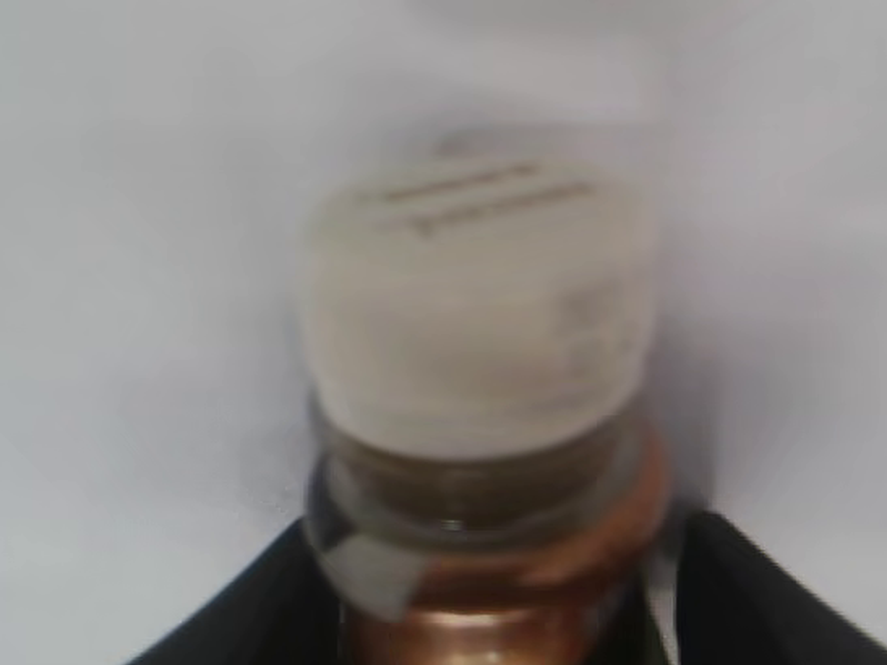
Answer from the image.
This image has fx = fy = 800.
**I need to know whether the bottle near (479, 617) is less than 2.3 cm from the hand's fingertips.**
No

